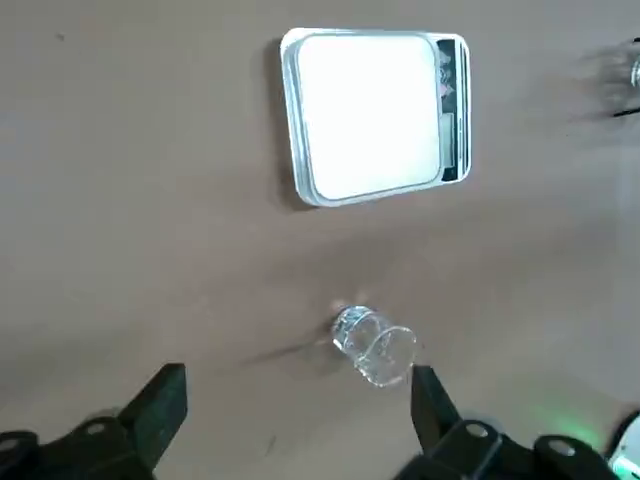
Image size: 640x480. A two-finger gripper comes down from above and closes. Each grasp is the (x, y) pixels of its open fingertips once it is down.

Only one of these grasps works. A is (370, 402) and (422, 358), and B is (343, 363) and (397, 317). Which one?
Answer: B

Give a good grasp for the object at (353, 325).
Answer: [[355, 381], [401, 314]]

